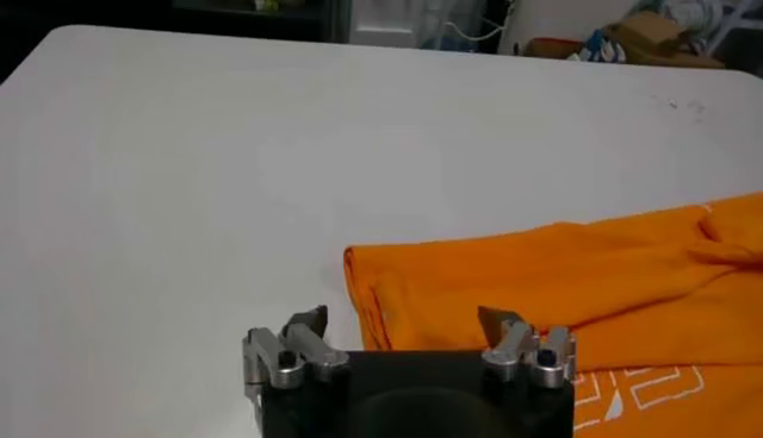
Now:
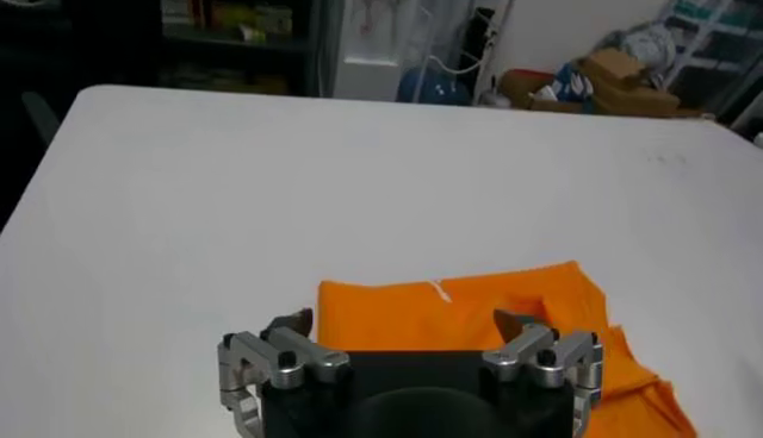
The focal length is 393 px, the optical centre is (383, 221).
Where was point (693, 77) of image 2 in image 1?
[742, 43]
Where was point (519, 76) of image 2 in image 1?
[544, 45]
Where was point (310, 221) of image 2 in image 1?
[263, 149]
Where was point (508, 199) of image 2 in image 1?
[484, 136]
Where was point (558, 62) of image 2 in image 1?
[587, 30]
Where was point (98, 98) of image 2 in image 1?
[75, 37]
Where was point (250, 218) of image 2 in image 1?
[202, 144]
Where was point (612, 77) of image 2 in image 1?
[647, 43]
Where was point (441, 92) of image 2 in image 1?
hidden
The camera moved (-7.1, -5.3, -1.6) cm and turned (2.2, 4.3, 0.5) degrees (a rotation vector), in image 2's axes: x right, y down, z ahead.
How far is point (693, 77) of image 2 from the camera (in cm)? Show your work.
Same point in image 1: (742, 43)
Lens distortion: small
Without the rotation = (742, 43) rotated by (-2.2, -4.3, -0.5) degrees = (685, 68)
Shift in y = 68 − 77 = -9 px, too small to triangulate
Depth by eye ≈ 239.2 cm
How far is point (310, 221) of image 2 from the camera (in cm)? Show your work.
Same point in image 1: (263, 149)
Lens distortion: small
Without the rotation = (263, 149) rotated by (-2.2, -4.3, -0.5) degrees = (230, 164)
Shift in x = 230 − 310 = -80 px
Pixels from centre = 230 − 383 = -153 px
Depth = (focal length × move right − pixels from centre × move ahead) ÷ shift = (393 × (-7.1) − (-153) × (-1.6)) ÷ (-80) = (-2790.3 − 244.8) ÷ (-80) = -3035.1 ÷ (-80) = 37.9 cm
